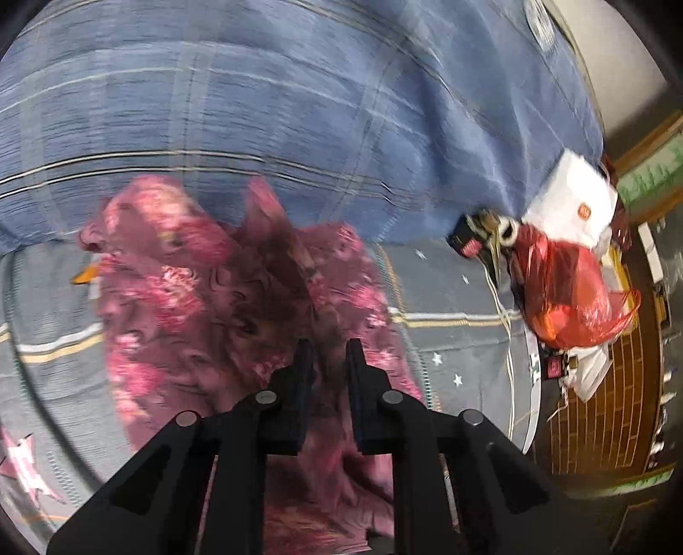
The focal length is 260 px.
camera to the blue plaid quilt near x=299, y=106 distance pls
6.8 in
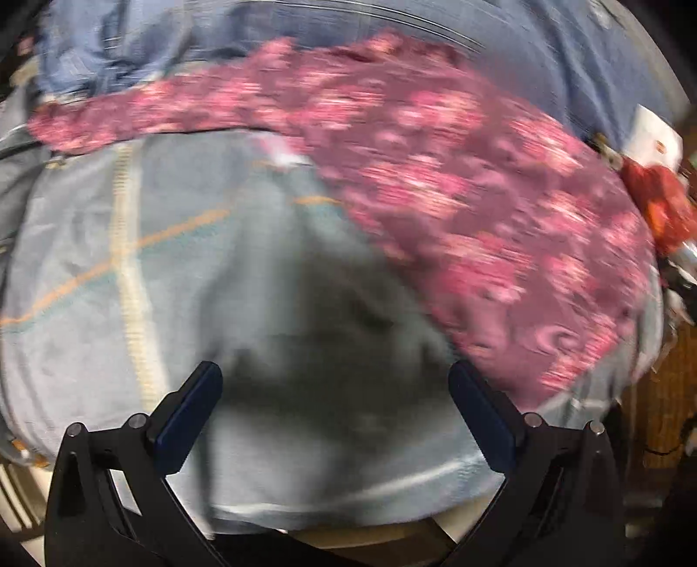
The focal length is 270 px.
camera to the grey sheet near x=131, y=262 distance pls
5.1 in
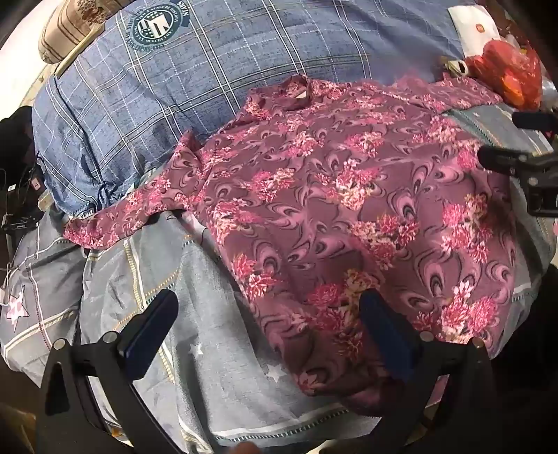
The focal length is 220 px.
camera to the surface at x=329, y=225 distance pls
6.6 in
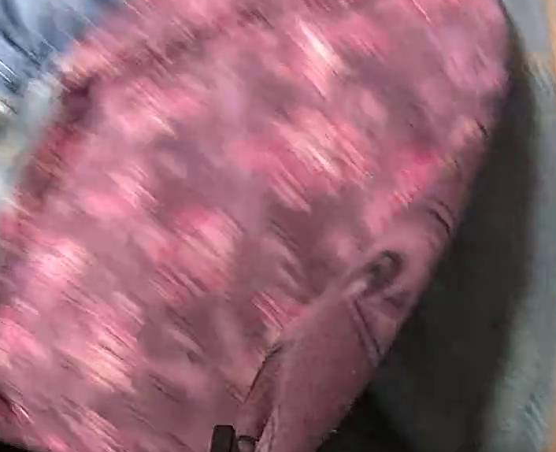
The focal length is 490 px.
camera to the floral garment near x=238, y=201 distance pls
10.0 in
